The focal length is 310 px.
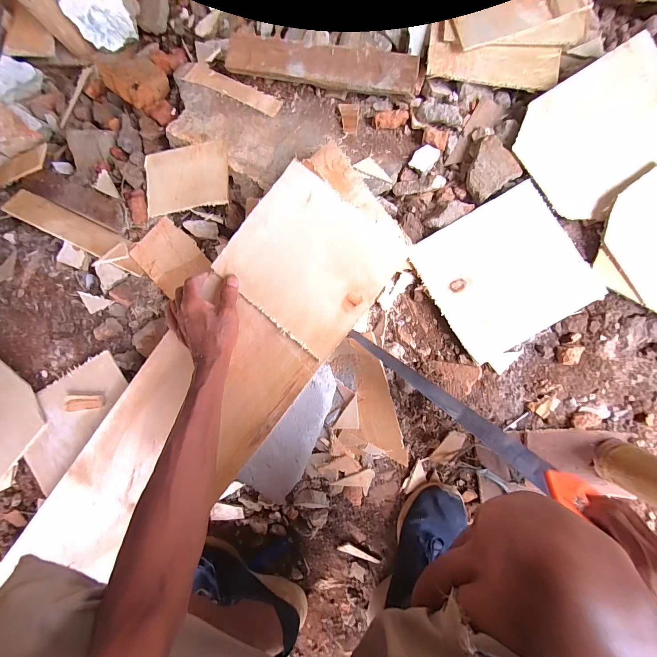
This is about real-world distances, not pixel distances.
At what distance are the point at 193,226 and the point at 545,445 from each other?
2.289 feet

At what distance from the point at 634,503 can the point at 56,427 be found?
99.0 cm

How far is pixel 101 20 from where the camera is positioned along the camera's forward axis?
61.5cm

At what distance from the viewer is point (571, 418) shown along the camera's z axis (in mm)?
524

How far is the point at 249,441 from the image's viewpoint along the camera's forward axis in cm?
43.7

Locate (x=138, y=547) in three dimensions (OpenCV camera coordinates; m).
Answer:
(-0.173, 0.200, 0.283)

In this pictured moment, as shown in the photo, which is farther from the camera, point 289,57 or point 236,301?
point 289,57

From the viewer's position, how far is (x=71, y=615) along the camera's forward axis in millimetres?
264

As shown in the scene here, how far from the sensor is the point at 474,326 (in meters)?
0.493

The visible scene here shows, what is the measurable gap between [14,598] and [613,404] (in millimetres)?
788

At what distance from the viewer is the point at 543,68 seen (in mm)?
497

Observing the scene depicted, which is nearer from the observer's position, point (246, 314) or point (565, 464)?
point (246, 314)

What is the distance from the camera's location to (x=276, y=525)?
0.574 meters

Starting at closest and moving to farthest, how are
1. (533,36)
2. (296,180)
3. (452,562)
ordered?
1. (452,562)
2. (296,180)
3. (533,36)

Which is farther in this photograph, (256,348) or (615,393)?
(615,393)

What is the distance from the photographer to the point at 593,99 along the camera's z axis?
0.472 metres

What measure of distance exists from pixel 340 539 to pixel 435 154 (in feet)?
2.265

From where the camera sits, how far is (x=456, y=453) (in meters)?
0.521

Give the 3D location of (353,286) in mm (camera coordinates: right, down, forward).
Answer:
(33, -55, 410)

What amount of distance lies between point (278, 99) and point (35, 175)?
0.480 meters

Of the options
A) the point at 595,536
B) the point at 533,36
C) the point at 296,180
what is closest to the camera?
the point at 595,536

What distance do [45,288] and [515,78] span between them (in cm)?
88.8

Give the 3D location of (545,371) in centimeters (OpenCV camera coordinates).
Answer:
(36.5, 7.2, 51.9)
